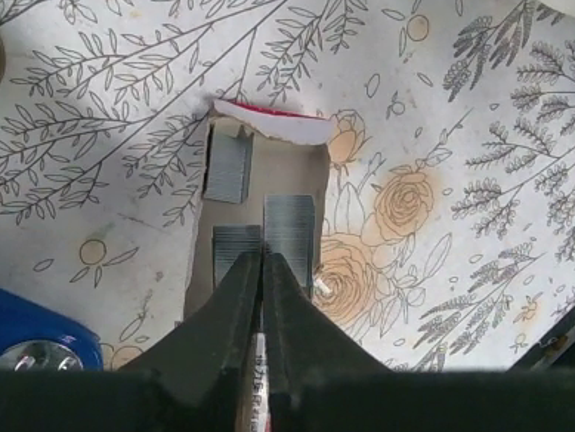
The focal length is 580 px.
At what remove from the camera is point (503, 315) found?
265 mm

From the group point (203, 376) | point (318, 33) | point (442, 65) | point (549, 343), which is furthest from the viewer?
point (549, 343)

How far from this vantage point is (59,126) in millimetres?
160

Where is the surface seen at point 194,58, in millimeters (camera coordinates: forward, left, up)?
(170, 28, 47)

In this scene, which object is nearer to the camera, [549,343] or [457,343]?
[457,343]

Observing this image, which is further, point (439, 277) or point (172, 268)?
point (439, 277)

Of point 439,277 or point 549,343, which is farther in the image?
point 549,343

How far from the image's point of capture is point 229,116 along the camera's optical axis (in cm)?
17.3

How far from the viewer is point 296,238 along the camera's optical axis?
0.146m

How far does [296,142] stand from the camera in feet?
0.555

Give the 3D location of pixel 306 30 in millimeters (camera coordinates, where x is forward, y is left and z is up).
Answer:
(182, -6, 59)

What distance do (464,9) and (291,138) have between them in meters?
0.087

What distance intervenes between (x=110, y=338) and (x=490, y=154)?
159 mm

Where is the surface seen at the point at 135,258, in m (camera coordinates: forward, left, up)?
(0.182, 0.048, -0.013)

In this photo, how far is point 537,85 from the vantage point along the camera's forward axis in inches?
9.03

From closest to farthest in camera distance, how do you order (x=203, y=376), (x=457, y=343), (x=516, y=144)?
(x=203, y=376) < (x=516, y=144) < (x=457, y=343)

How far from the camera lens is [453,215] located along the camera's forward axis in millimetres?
233

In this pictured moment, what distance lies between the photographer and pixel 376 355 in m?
0.239

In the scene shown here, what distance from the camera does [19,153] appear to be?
0.158 meters

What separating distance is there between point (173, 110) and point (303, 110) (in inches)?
1.73

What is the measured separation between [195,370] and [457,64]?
17.2cm

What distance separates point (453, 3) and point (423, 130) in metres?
0.046

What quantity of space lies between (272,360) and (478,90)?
170 mm
